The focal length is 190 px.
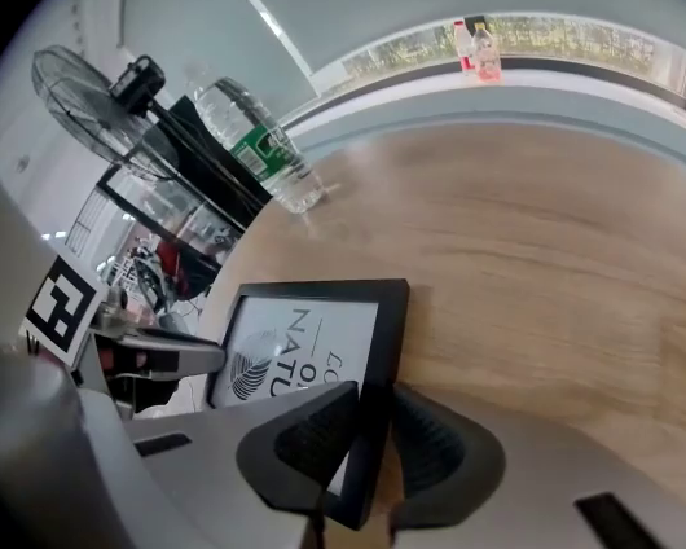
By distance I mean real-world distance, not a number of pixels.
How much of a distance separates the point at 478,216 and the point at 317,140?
126.2 centimetres

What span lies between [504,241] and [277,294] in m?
0.184

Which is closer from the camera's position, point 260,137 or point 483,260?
point 483,260

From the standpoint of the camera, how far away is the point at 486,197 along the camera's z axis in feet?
0.394

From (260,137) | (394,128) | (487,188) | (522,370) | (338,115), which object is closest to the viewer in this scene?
(522,370)

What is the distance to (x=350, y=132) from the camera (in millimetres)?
926

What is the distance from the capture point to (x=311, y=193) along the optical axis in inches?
9.71

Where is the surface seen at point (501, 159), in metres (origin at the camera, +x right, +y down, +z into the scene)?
(0.136, -0.106, 0.129)

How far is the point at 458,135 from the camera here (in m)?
0.181

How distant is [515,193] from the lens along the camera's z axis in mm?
107

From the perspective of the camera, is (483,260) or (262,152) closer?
(483,260)

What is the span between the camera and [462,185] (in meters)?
0.138

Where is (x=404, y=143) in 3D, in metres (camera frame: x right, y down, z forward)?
(0.076, -0.175, 0.228)

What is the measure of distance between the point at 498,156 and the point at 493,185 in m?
0.048

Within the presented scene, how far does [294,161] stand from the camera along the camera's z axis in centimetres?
23.0

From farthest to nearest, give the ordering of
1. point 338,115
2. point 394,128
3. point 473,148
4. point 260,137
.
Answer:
point 338,115, point 394,128, point 260,137, point 473,148

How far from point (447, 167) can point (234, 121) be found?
233 millimetres

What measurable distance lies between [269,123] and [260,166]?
0.052 meters

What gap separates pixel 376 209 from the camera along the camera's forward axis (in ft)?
0.588

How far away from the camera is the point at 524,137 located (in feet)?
0.418

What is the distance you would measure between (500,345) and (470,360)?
0.055 feet

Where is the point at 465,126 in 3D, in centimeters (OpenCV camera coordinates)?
(14.3, -18.8, 18.6)

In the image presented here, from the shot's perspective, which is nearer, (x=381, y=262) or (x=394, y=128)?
(x=381, y=262)
